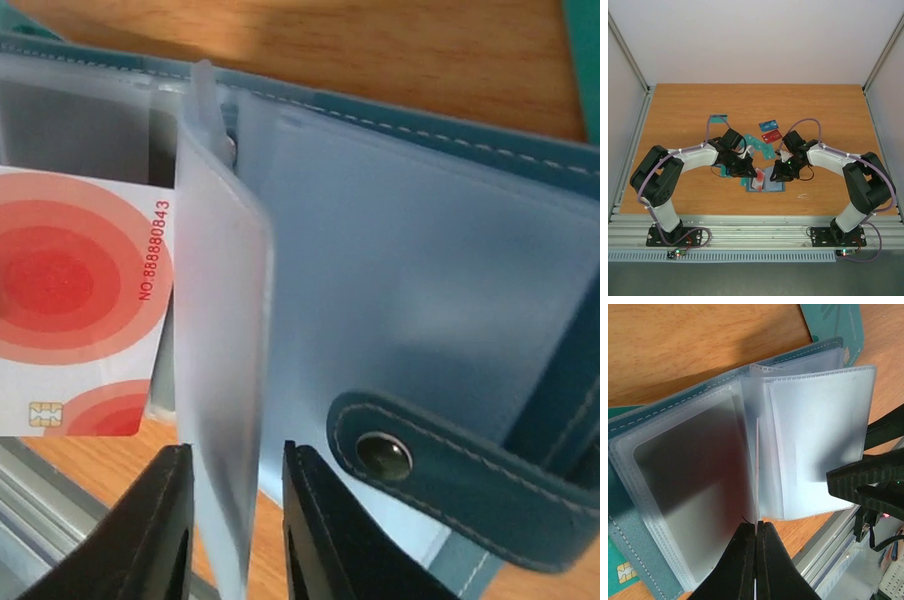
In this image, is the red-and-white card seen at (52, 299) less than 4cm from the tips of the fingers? No
